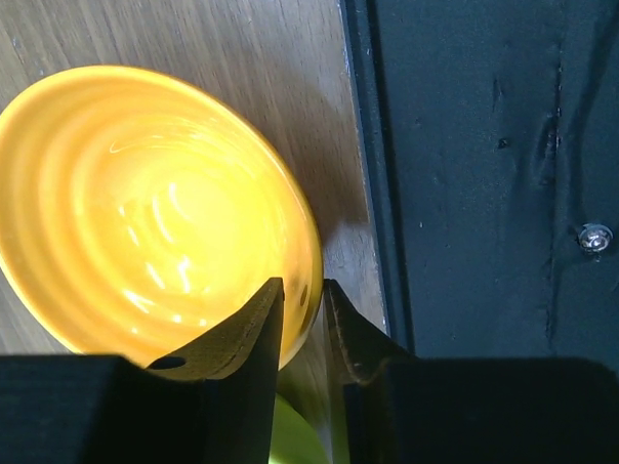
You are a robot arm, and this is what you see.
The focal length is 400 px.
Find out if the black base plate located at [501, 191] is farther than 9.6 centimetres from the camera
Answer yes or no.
Yes

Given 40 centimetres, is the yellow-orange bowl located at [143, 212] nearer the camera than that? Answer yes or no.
Yes

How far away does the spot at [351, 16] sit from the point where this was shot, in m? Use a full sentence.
In this image, the depth of the spot at [351, 16] is roughly 0.143 metres.

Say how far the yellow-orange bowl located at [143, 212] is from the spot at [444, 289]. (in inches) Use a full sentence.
The spot at [444, 289] lies at a distance from the yellow-orange bowl located at [143, 212] of about 5.3 inches.

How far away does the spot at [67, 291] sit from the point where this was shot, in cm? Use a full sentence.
In this image, the depth of the spot at [67, 291] is roughly 16.2 centimetres.

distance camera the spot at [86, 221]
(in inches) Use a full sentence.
Along the camera's viewing axis, the spot at [86, 221] is 6.4 inches out.

